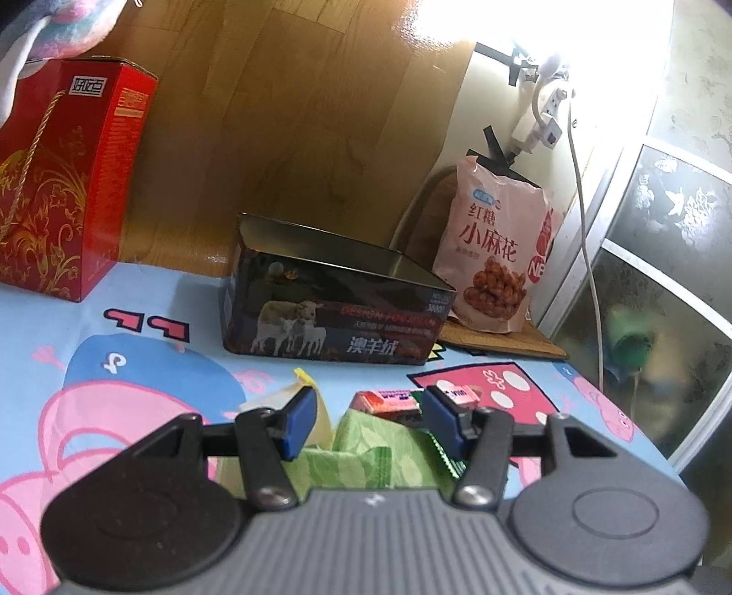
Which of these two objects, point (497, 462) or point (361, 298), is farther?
point (361, 298)

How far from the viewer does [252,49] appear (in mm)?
256

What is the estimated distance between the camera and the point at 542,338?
594 millimetres

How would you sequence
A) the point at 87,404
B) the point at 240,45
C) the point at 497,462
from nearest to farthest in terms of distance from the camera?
the point at 497,462 < the point at 87,404 < the point at 240,45

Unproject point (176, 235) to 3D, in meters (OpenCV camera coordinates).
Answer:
(-0.226, -0.090, 0.335)

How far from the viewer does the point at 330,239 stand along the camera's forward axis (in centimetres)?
36.3

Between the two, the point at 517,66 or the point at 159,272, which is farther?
the point at 517,66

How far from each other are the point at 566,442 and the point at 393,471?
0.394 ft

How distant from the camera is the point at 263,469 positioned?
0.226 ft

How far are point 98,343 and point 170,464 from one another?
0.612 feet

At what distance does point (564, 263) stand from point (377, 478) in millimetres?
690

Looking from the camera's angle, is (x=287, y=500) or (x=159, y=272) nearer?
(x=287, y=500)

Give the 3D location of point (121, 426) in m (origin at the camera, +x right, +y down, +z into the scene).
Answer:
(-0.138, 0.061, 0.141)

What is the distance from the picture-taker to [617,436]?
1.168ft

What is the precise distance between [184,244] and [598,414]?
58.1cm

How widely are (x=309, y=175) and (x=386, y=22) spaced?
0.216 m

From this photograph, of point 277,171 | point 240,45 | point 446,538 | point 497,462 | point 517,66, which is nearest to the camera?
point 446,538

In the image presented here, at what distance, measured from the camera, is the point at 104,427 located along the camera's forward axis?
0.134 meters

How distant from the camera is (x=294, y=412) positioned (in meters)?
0.109

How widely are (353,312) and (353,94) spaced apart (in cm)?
25.3

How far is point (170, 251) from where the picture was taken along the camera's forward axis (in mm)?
333

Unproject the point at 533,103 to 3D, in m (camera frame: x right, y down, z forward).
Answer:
(0.218, -0.291, 0.367)

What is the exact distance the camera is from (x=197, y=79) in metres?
0.251
